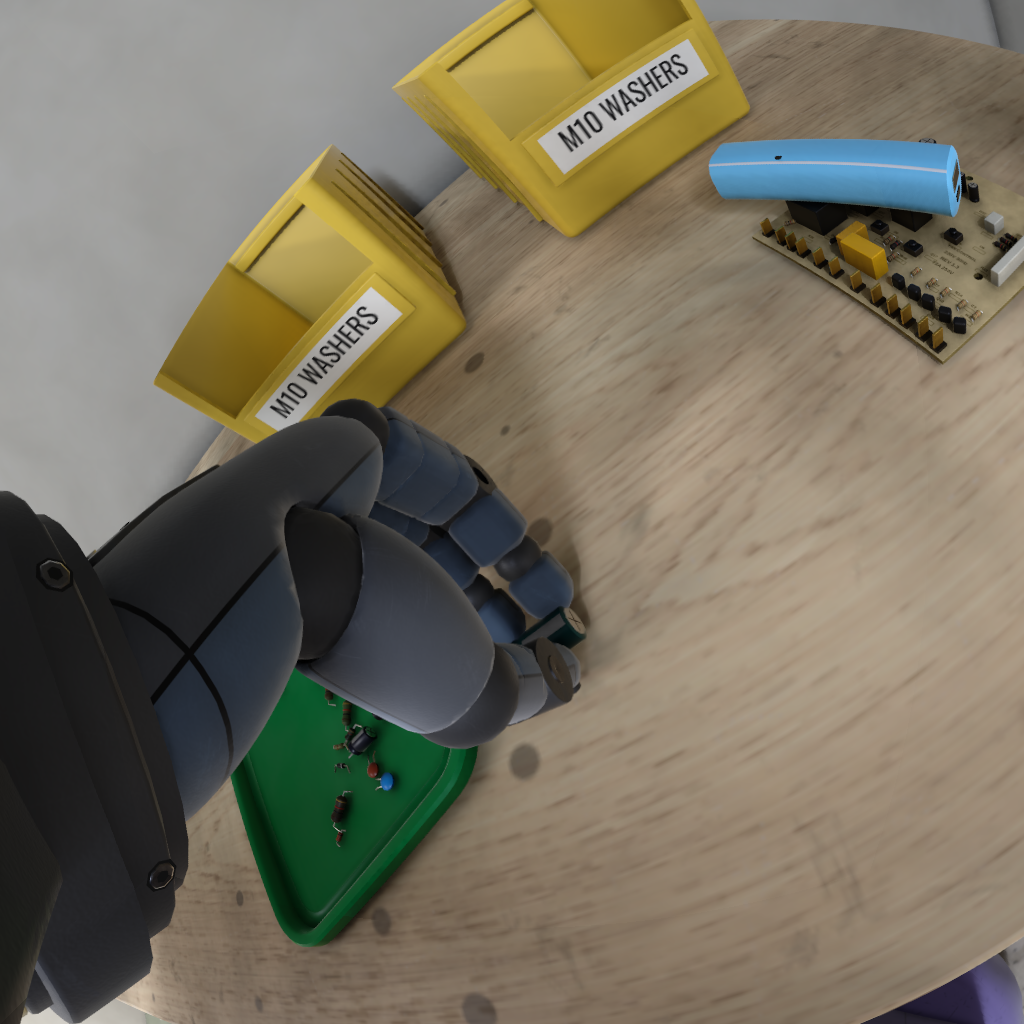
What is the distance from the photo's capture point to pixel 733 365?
16.5 centimetres

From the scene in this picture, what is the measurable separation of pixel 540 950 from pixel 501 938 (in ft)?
0.047

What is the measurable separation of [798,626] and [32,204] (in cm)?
74.5

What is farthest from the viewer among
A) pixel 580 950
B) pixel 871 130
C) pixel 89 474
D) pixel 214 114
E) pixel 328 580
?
pixel 89 474

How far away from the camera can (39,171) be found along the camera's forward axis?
12.72 inches

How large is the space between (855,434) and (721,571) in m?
0.056

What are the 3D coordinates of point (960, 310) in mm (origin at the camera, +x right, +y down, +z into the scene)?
(137, -61, 112)

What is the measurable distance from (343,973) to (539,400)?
0.253 meters

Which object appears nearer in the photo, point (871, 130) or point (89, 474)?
point (871, 130)

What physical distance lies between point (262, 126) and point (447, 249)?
27.4 cm

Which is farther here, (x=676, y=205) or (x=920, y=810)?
(x=676, y=205)

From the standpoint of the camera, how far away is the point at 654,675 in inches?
5.39

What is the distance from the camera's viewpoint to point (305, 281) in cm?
44.6

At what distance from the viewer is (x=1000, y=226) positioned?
106 mm

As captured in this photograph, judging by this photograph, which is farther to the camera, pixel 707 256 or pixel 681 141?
pixel 681 141

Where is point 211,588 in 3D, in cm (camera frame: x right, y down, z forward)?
(-3.3, 0.8, 5.2)

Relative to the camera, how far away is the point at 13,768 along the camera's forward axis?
0.022 meters

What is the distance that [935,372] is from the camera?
0.380ft

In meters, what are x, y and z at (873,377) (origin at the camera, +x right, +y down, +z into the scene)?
(0.108, -0.040, 0.129)

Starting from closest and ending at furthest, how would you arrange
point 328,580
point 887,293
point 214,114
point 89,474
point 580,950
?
point 328,580
point 580,950
point 887,293
point 214,114
point 89,474

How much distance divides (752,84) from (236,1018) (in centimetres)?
62.9

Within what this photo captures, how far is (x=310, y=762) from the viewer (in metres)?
0.208

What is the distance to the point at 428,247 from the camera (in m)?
0.386
